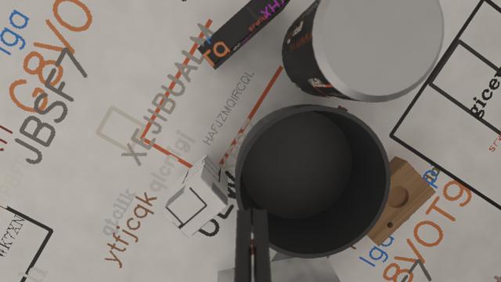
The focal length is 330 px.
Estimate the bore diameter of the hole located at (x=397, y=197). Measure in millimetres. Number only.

20

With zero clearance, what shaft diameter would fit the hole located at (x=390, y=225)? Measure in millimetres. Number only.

6

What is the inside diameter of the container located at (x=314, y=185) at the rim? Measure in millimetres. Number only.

107

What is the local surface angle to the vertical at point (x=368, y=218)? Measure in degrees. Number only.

1

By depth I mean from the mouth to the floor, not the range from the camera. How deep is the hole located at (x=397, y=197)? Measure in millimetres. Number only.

5

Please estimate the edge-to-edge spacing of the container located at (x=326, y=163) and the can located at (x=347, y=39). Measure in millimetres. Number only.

6

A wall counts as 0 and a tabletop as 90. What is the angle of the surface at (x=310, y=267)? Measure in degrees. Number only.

0

